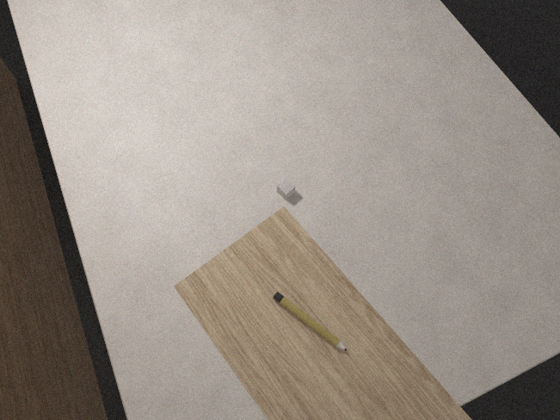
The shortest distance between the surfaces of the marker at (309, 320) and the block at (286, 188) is 15 cm.
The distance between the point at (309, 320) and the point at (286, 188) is 21 cm.
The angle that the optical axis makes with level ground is 66 deg.
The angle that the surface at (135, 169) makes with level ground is 0 deg.
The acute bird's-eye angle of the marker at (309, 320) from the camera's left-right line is 37 deg.
